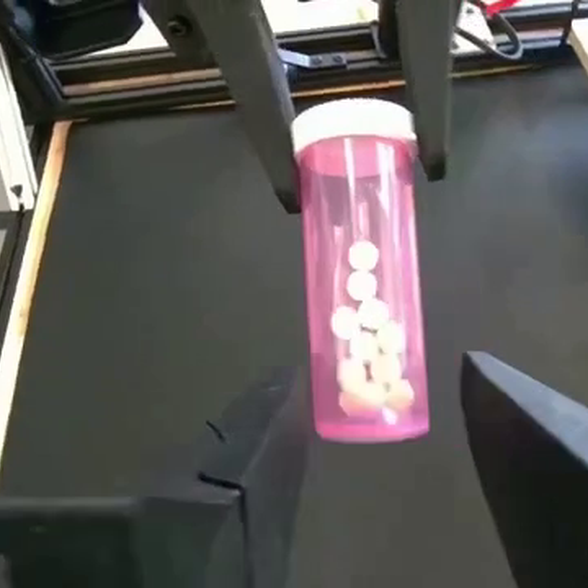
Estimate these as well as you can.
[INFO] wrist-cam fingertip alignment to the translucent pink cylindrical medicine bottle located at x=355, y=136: 0.4 inches left; 1.9 inches up.
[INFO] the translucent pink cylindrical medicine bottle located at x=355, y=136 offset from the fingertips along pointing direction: 0.2 inches.
